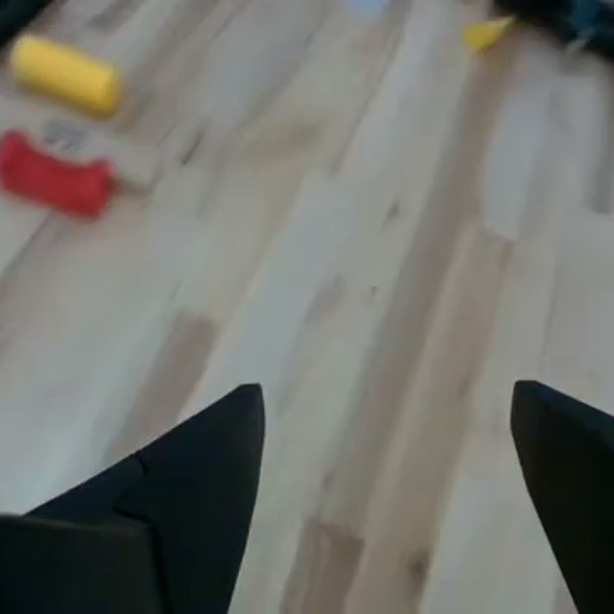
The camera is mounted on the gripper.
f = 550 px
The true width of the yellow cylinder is 3 centimeters.
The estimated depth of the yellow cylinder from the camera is 36 centimeters.
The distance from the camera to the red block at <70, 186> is 34 centimeters.
